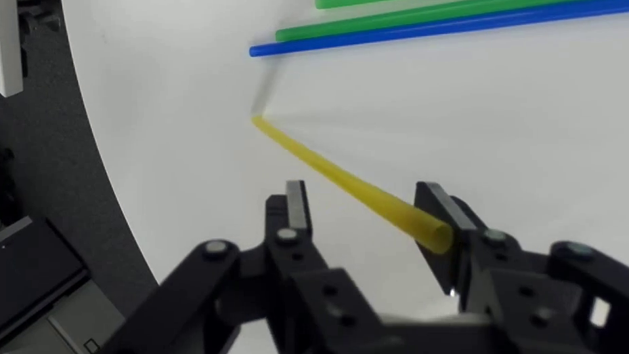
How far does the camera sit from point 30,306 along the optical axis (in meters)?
2.719

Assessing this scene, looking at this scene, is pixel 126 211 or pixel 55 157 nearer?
pixel 126 211

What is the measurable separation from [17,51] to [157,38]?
9.98 inches

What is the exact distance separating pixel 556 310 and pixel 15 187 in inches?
141.00

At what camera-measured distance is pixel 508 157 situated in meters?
0.274

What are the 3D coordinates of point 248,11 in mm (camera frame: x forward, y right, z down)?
(315, -46, -115)

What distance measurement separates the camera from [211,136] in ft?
1.336

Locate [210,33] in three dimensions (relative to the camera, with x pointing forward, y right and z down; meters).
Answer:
(0.344, -0.080, -0.110)

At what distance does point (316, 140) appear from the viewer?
1.125 feet

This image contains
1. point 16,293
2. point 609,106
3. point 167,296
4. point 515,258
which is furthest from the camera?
point 16,293

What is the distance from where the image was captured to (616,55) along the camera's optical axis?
222 millimetres

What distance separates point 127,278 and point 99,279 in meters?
0.428

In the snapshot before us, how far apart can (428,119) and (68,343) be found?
10.593ft

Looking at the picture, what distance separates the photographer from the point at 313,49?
0.295m

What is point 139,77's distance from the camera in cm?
41.9

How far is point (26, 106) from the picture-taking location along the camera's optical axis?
2321mm

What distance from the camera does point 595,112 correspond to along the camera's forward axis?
9.39 inches

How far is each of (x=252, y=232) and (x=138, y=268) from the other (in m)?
2.321

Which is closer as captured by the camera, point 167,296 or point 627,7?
point 167,296

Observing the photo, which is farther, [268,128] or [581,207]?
[268,128]

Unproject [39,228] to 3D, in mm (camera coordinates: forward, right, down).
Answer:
(2956, -1836, 349)

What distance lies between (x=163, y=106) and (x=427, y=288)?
0.277 metres

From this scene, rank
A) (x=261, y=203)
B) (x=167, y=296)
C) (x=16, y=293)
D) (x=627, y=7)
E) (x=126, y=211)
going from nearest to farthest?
(x=167, y=296), (x=627, y=7), (x=261, y=203), (x=126, y=211), (x=16, y=293)
